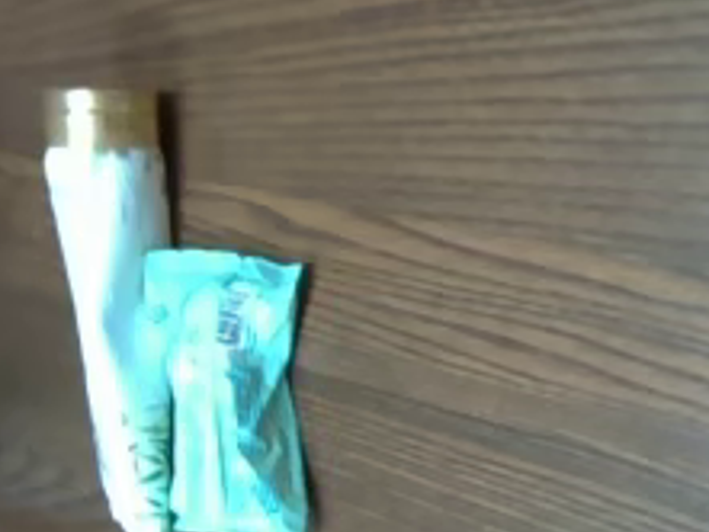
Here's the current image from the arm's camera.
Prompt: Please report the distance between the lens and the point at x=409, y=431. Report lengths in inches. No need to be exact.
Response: roughly 17 inches

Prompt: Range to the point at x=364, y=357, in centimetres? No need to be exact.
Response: roughly 44 centimetres

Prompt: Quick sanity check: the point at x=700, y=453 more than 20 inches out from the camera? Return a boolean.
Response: false

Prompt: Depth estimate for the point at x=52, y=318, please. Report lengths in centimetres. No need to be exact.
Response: roughly 57 centimetres

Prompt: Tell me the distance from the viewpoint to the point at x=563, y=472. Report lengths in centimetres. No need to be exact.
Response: roughly 38 centimetres

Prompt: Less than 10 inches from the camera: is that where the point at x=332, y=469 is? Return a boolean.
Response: false

